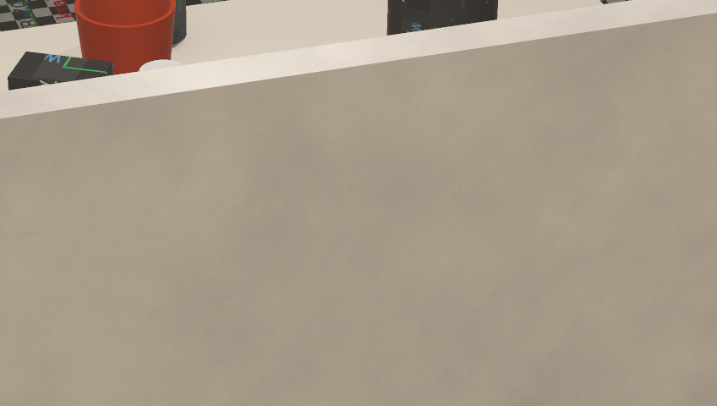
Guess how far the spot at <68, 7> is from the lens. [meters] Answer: 3.80
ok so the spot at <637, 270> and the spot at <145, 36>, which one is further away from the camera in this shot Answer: spot at <145, 36>
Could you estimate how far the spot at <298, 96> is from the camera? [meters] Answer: 0.93
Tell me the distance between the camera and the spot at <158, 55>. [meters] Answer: 1.72
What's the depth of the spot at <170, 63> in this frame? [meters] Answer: 1.57
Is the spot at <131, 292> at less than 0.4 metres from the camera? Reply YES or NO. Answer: NO.
